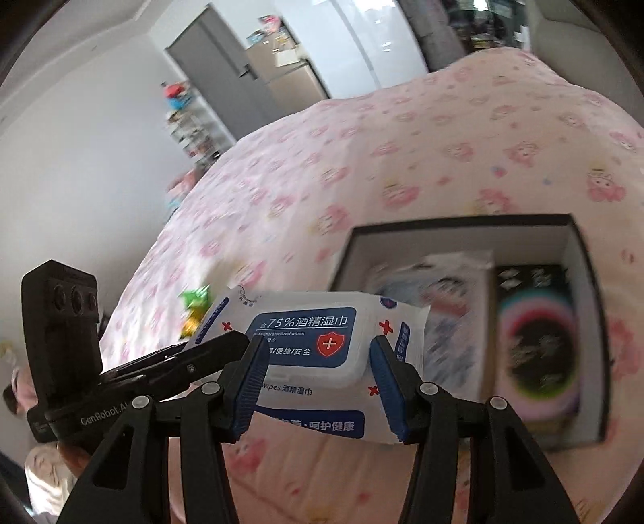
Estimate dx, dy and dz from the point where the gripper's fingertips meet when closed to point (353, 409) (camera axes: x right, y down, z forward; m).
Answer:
(0.018, 0.035, -0.010)

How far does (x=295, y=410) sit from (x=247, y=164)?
41.91 inches

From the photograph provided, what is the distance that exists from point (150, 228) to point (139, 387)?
8.308 feet

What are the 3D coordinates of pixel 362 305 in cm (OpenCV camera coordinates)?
(2.6, 1.7, 14.4)

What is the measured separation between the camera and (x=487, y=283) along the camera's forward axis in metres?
0.25

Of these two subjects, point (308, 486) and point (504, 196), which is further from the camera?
point (504, 196)

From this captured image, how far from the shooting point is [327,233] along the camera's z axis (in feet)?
1.57

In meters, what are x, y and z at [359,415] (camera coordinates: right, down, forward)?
(0.022, 0.076, 0.119)

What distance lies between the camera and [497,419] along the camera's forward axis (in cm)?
5.4

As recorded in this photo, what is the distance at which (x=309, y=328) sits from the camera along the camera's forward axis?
14.6cm

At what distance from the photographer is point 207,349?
12.9 cm

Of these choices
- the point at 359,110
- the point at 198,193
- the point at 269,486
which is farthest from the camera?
the point at 198,193

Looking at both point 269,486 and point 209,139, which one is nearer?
point 269,486

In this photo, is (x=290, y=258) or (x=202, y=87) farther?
(x=202, y=87)

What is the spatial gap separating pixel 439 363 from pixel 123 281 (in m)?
2.54

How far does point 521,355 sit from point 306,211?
49.2 centimetres

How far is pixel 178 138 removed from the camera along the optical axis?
6.706 feet

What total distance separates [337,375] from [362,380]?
0.01 m

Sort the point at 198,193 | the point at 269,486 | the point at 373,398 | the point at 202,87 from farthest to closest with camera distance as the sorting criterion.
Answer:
the point at 202,87
the point at 198,193
the point at 269,486
the point at 373,398

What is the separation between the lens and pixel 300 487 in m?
0.24

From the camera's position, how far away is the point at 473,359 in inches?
8.17

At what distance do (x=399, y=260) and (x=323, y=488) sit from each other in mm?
328

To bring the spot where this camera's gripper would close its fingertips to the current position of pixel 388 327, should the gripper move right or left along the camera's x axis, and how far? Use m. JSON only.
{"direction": "right", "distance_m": 0.039}

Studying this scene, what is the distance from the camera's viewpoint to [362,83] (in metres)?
1.39

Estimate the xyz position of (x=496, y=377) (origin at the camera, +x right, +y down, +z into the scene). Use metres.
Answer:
(0.174, 0.099, 0.183)

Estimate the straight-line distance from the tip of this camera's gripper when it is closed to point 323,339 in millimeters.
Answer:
7

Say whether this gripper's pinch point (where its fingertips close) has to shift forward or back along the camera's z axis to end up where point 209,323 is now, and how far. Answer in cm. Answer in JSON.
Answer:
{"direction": "forward", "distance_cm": 4.5}
